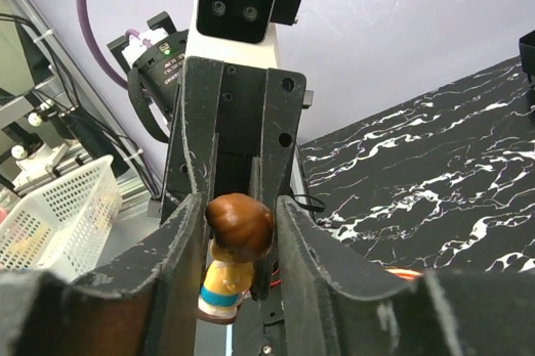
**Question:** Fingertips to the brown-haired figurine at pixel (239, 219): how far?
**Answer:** 1.5 centimetres from the fingertips.

